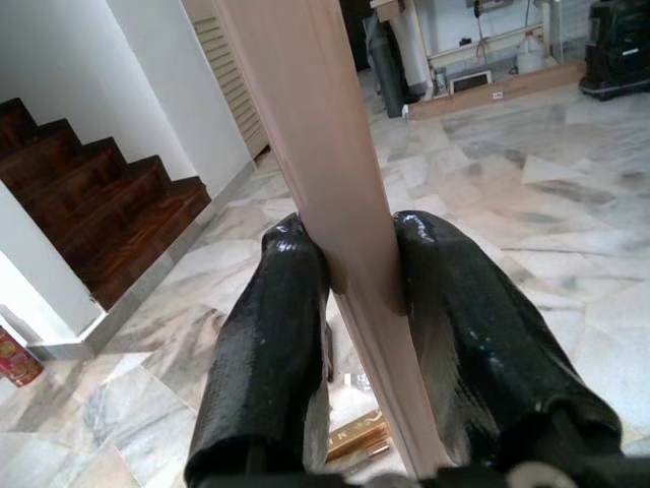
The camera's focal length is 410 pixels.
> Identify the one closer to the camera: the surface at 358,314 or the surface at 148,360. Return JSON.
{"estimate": "surface at 358,314"}
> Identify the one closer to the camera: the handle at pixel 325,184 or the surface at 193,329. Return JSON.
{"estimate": "handle at pixel 325,184"}
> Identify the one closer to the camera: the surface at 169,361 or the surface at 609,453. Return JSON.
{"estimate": "surface at 609,453"}
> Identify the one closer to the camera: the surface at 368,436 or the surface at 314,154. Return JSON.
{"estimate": "surface at 314,154"}
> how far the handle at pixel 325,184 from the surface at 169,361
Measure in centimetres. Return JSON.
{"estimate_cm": 142.2}
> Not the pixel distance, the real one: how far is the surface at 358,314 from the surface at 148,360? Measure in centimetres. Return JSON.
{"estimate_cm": 147.4}
